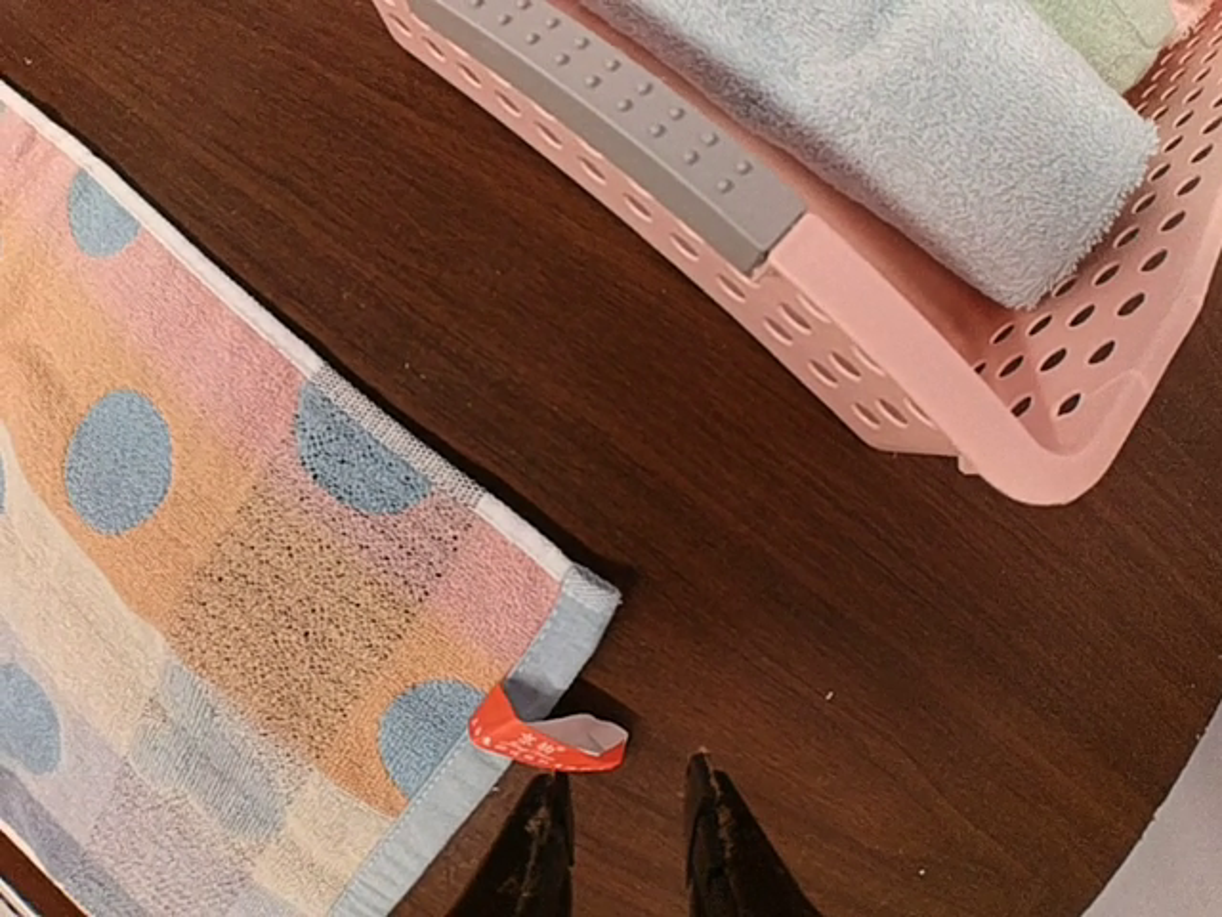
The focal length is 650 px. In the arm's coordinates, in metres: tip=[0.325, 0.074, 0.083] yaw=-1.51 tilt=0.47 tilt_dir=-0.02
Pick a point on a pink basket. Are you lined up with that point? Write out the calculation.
Pink basket: pixel (927, 367)
Going straight down, the gripper lands at: (618, 675)
Gap right in the image ≈ 0.044 m
Gap up in the image ≈ 0.065 m
Image right, in the arm's axes = (cos(yaw), sin(yaw)) = (cos(-1.51), sin(-1.51)) = (0.061, -0.998)
Image up, in the arm's axes = (-sin(yaw), cos(yaw)) = (0.998, 0.061)
Move = gap right · image right + gap up · image up = 0.044 · (0.061, -0.998) + 0.065 · (0.998, 0.061) = (0.068, -0.040) m
Goal = tip + move = (0.325, 0.074) + (0.068, -0.040) = (0.393, 0.034) m
Length of the move = √(0.068² + (-0.040)²) = 0.079 m
Lined up (within 0.02 m)? 0.079 ≥ 0.02, so no
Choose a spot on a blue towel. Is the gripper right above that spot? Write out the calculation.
Blue towel: pixel (951, 115)
Going straight down, the gripper lands at: (618, 675)
Gap right in the image ≈ 0.076 m
Gap up in the image ≈ 0.132 m
Image right, in the arm's axes = (cos(yaw), sin(yaw)) = (cos(-1.51), sin(-1.51)) = (0.061, -0.998)
Image up, in the arm's axes = (-sin(yaw), cos(yaw)) = (0.998, 0.061)
Move = gap right · image right + gap up · image up = 0.076 · (0.061, -0.998) + 0.132 · (0.998, 0.061) = (0.136, -0.068) m
Goal = tip + move = (0.325, 0.074) + (0.136, -0.068) = (0.461, 0.006) m
Length of the move = √(0.136² + (-0.068)²) = 0.152 m
Lined up (within 0.02 m)? 0.152 ≥ 0.02, so no
